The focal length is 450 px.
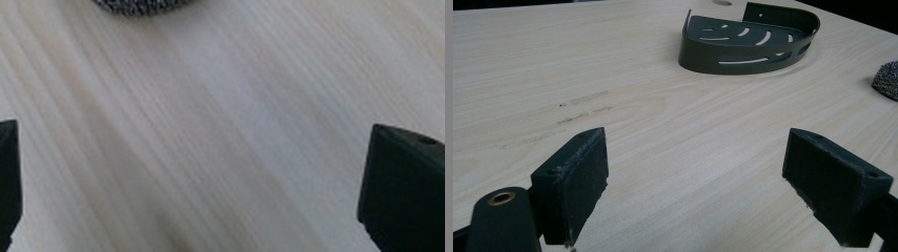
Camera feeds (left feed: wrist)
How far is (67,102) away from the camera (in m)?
0.150

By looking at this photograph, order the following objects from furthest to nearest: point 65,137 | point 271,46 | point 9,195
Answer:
point 271,46 > point 65,137 > point 9,195

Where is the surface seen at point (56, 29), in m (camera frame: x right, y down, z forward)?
(-0.060, -0.035, 0.156)

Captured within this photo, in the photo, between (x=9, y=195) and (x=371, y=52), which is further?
(x=371, y=52)

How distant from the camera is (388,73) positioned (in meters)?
0.171

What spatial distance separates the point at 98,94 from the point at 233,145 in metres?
0.050

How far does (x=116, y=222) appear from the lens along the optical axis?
5.65 inches

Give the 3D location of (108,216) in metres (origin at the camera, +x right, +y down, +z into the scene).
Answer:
(-0.037, 0.029, 0.144)

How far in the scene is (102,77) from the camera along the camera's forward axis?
0.154 metres

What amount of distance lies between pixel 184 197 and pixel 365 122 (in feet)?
0.221

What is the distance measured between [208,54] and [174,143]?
0.035 meters

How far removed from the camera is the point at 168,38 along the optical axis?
0.531 ft

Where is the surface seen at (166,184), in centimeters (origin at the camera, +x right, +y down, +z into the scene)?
(-1.9, 2.0, 14.9)

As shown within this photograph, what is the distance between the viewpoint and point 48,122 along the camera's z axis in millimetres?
147

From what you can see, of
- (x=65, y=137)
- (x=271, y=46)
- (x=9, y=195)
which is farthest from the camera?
(x=271, y=46)

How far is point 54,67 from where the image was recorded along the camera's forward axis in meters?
0.152

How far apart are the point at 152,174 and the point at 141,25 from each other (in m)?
0.055

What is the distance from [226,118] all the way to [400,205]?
0.077m

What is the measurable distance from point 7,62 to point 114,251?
7.6 centimetres

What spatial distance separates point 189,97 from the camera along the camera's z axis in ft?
0.517

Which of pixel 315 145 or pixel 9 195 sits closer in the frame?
pixel 9 195

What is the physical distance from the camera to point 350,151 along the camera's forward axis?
0.162 metres
